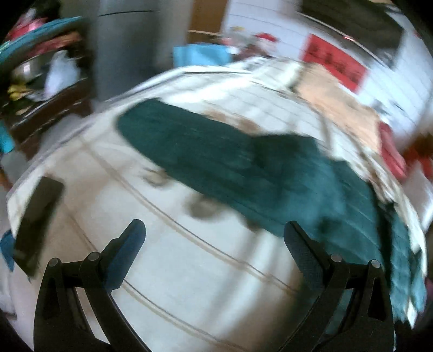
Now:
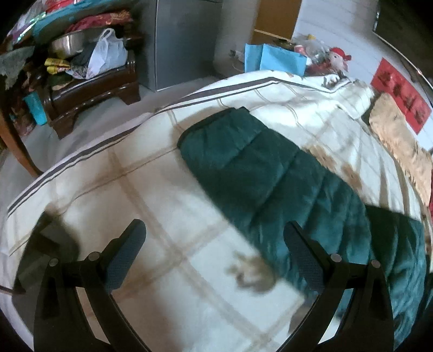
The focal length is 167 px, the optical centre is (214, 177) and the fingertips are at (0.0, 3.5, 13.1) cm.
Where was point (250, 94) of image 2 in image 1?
[165, 87]
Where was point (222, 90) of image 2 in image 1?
[144, 89]
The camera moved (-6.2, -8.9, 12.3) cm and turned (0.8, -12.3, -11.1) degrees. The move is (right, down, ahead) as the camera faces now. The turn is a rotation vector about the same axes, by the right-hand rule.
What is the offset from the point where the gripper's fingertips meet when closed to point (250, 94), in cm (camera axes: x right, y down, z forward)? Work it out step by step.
In image 1: (165, 87)
Lens distortion: too large to triangulate
Depth by eye ≈ 27.6 cm
Right of the camera ≈ 6.6 cm
Down from the camera ≈ -15.3 cm
From the fingertips = (right, down, depth) - fingertips = (6.6, -15.3, 27.6) - (0.0, 3.5, 13.1) = (6.6, -18.8, 14.5) cm
Between the fingers? no
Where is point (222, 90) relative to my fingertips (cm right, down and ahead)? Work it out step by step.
In image 1: (144, 89)
Lens distortion: too large to triangulate
Depth by eye ≈ 25.5 cm
Right of the camera ≈ 1.4 cm
Down from the camera ≈ -14.7 cm
From the fingertips = (right, down, depth) - fingertips = (1.4, -14.7, 25.5) - (0.0, 3.5, 13.1) = (1.4, -18.2, 12.4) cm
Between the fingers? no
